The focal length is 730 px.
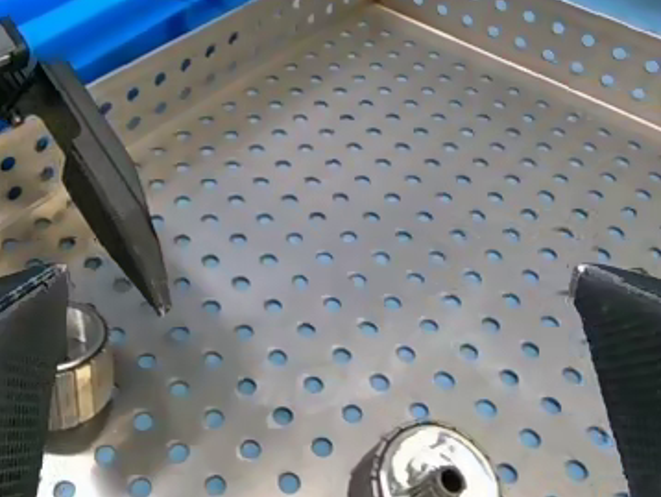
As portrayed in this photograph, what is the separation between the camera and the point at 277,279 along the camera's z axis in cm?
27.6

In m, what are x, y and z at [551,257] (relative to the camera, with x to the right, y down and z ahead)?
(0.087, 0.003, 0.304)

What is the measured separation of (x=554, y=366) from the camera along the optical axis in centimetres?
26.6

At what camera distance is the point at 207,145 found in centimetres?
30.9

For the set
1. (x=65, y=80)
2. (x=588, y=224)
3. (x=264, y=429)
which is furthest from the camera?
(x=588, y=224)

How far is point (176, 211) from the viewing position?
0.287 m

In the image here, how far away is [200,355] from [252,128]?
4.52 inches

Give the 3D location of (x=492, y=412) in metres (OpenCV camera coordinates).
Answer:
(0.052, 0.054, 0.251)

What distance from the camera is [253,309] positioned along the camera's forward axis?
0.871 ft

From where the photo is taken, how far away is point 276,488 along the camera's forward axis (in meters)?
0.223

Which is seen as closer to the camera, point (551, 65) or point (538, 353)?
point (538, 353)

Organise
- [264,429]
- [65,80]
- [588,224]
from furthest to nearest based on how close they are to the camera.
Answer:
[588,224], [264,429], [65,80]

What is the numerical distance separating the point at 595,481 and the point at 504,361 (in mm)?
46

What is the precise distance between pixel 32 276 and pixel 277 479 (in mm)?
154

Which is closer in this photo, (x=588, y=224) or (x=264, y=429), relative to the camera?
(x=264, y=429)

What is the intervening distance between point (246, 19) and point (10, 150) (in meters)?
0.125

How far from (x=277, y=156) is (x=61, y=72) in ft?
0.429

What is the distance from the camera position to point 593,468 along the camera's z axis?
243 millimetres

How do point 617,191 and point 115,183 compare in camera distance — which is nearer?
point 115,183

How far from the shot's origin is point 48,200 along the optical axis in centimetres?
27.4

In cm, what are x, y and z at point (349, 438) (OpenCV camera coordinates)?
(0.5, 6.0, 23.6)

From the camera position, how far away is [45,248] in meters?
0.262

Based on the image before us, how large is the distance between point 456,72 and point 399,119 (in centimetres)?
5.1
